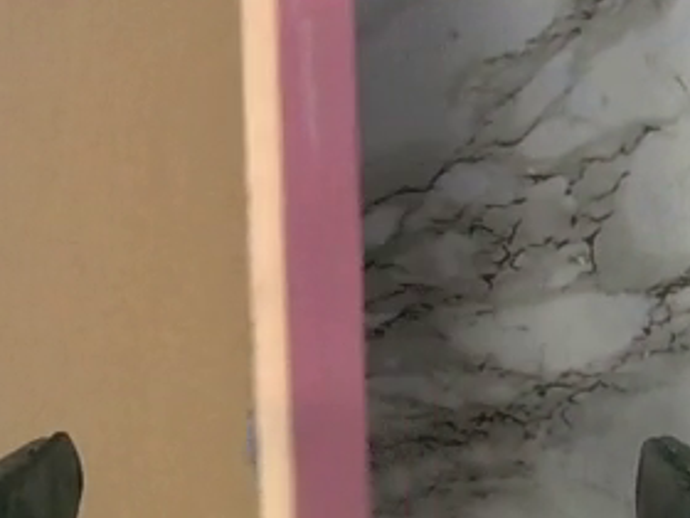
point (x=188, y=267) distance from viewpoint: 10.2 inches
farther from viewpoint point (x=178, y=67) vs point (x=476, y=235): point (x=476, y=235)
estimated depth of point (x=319, y=94): 7.8 inches
point (x=622, y=302) depth (from camera): 12.2 inches
